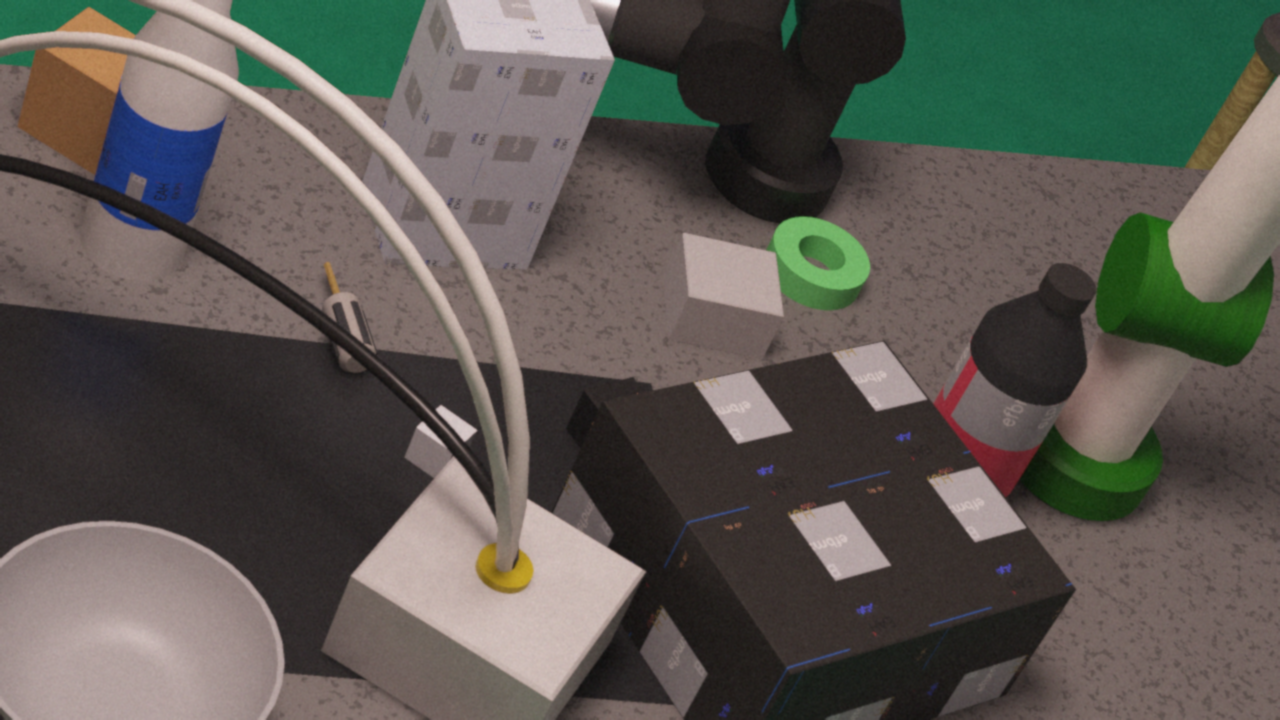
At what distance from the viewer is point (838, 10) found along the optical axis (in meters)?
1.694

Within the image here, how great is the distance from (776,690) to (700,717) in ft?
0.237

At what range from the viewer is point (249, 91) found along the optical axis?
126.5cm

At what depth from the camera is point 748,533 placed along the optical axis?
1.457 meters

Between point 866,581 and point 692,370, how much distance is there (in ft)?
0.854

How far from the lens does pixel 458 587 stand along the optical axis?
4.617 feet

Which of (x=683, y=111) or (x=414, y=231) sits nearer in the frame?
(x=414, y=231)

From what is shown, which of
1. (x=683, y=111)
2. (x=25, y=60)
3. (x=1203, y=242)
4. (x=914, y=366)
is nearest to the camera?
(x=1203, y=242)

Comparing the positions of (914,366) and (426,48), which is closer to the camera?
(426,48)

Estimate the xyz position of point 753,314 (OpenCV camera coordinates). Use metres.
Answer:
(0.068, -0.027, 1.681)

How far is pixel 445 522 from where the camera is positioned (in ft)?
4.711

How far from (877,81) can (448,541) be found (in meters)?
1.789

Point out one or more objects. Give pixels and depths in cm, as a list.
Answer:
- bottle (1019,373): 158.9 cm

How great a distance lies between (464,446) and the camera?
4.639 feet

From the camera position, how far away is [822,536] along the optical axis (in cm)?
147.4

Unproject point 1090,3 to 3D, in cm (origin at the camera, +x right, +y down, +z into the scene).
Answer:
(54.8, -43.4, 339.8)

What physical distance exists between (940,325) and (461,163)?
0.357 m

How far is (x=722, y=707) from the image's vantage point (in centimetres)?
145.1
